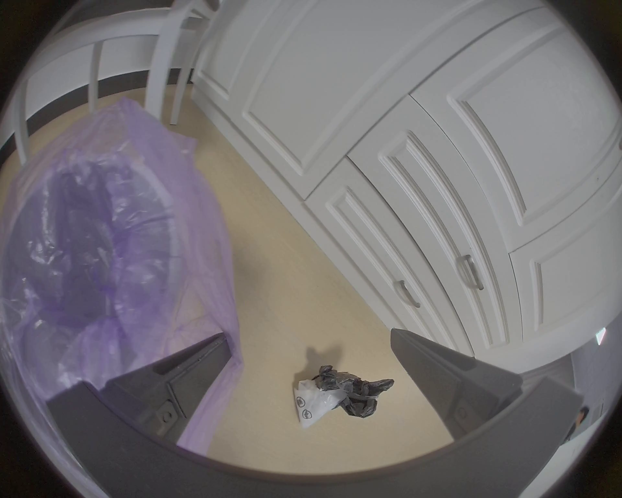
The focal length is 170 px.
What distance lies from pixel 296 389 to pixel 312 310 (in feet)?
0.656

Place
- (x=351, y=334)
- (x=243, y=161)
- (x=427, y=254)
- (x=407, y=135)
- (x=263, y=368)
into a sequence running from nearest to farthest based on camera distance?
(x=407, y=135) → (x=263, y=368) → (x=427, y=254) → (x=351, y=334) → (x=243, y=161)

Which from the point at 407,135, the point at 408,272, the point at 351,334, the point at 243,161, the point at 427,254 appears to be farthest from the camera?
the point at 243,161

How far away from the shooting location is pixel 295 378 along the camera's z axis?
0.326 metres

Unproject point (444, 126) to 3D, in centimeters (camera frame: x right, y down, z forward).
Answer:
(24.8, -22.8, 21.3)

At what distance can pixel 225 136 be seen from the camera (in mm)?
518

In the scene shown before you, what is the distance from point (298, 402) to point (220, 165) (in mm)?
679

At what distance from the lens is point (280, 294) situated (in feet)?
1.329

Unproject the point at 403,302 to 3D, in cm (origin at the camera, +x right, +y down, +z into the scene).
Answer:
(28.3, 16.1, 46.1)

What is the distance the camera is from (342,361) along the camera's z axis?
41.1 cm

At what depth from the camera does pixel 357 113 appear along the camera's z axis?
0.285m

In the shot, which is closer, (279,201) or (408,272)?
(408,272)

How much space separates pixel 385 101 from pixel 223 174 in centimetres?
47.1

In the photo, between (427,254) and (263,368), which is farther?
(427,254)

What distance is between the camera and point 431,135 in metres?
0.232

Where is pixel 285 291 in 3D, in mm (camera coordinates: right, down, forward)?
(-64, 106, 416)

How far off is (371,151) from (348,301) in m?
0.428

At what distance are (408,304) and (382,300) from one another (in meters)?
0.086

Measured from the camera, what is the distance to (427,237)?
1.092 feet

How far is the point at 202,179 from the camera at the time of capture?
1.331 feet

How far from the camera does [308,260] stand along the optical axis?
50.5 centimetres

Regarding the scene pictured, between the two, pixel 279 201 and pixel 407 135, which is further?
pixel 279 201

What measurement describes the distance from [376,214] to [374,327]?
0.391 metres
